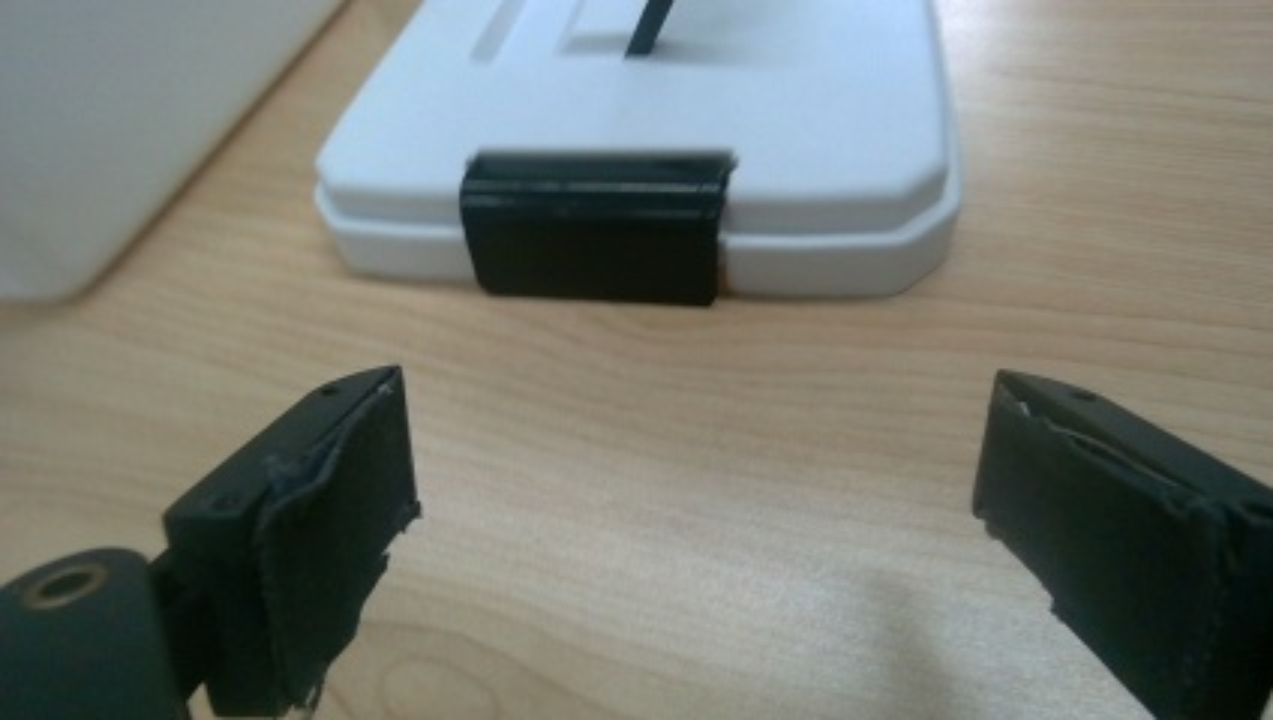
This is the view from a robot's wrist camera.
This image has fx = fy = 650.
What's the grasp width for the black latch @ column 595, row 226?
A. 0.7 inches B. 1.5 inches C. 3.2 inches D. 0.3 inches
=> B.
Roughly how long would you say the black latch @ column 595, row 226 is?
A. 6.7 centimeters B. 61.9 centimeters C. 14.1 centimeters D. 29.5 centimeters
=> A.
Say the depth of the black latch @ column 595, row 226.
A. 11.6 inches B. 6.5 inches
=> B.
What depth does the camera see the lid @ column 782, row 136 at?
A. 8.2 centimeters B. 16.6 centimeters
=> B.
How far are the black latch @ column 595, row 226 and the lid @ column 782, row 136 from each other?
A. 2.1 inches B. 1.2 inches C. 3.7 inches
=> A.
